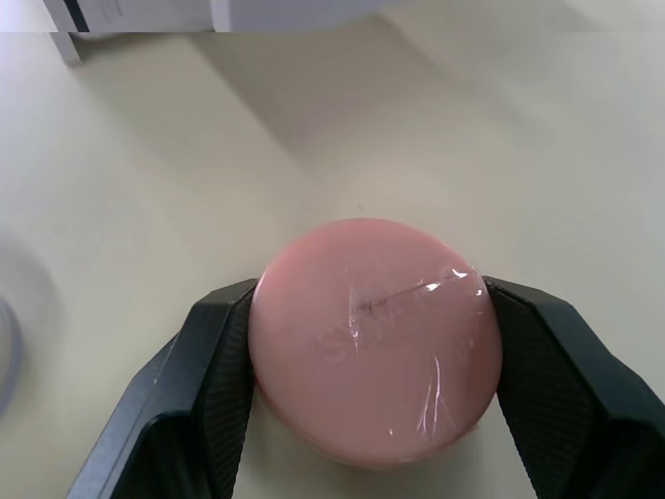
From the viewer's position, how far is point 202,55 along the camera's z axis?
0.140 metres

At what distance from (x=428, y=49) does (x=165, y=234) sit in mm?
121

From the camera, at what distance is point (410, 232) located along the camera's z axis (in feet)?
0.298

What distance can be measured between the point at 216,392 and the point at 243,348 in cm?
1.6

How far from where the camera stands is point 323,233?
8.9cm

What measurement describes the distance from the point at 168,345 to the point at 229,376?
0.011m

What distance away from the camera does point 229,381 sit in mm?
69

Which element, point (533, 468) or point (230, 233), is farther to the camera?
point (230, 233)

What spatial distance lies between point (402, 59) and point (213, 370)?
0.440 feet

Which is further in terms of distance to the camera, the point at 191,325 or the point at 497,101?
the point at 497,101

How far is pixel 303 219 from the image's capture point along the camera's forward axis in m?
0.108

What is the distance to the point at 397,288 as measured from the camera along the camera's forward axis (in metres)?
0.084

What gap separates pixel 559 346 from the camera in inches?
2.49

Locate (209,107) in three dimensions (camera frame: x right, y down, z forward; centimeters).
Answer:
(-3.9, -4.4, 12.8)

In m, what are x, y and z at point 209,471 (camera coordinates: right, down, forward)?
(-0.018, 0.033, 0.060)

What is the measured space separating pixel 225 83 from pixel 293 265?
8.1 cm

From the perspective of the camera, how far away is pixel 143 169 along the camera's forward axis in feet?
0.373

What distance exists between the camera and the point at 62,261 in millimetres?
99

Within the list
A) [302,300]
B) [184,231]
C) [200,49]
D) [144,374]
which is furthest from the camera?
[200,49]

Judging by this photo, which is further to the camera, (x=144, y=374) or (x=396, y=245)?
(x=396, y=245)

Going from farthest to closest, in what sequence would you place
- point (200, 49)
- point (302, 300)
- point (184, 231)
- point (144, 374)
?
point (200, 49) → point (184, 231) → point (302, 300) → point (144, 374)

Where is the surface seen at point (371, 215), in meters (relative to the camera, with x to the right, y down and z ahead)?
(0.011, -0.009, 0.112)
